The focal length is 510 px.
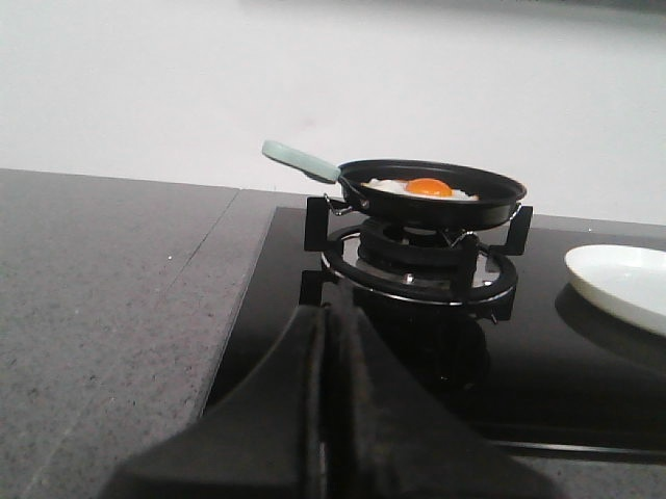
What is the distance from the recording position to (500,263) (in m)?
0.480

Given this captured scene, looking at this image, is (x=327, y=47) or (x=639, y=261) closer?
(x=639, y=261)

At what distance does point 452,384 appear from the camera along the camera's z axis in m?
0.301

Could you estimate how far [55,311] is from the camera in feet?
1.157

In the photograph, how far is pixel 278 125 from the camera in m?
0.708

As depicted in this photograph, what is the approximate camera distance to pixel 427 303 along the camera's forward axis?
1.301 ft

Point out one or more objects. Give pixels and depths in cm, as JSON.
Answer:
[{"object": "plate", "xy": [624, 283], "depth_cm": 47.6}]

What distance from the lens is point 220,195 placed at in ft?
2.249

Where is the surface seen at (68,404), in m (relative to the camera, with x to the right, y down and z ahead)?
(-0.135, 0.091, 0.262)

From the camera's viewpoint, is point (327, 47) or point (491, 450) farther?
point (327, 47)

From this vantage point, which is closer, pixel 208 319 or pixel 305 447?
pixel 305 447

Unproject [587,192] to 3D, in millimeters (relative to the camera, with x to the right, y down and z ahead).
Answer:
(368, -49, 746)

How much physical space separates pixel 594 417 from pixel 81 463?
10.26 inches

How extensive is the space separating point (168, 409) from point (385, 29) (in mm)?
560

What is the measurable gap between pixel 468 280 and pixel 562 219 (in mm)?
409

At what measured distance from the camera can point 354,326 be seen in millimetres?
110

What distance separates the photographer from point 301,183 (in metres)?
0.734

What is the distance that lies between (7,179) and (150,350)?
19.49 inches
